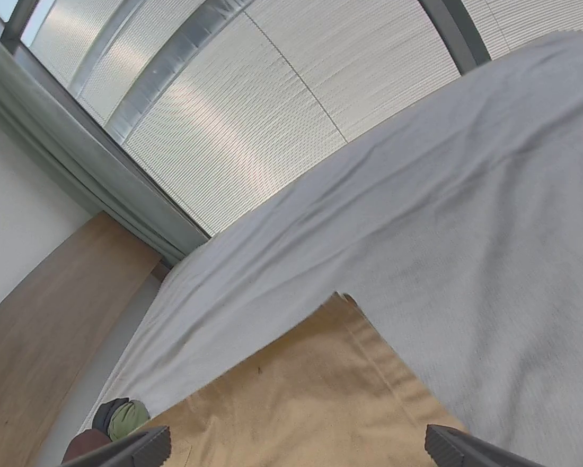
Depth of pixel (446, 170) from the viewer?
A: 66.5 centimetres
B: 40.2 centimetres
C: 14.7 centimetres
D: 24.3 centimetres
B

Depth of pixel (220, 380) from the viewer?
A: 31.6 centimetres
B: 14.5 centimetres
A

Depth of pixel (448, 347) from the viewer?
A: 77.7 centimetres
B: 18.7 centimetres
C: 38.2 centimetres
B

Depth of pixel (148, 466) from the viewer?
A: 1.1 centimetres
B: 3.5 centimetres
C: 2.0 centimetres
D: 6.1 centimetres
D

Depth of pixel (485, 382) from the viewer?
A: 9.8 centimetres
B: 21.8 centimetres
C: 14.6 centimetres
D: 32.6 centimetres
C

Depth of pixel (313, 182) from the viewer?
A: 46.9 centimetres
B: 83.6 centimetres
B

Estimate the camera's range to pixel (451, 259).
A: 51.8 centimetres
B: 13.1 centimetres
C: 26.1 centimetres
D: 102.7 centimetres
C

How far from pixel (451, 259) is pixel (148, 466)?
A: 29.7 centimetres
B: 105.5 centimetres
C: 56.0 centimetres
A

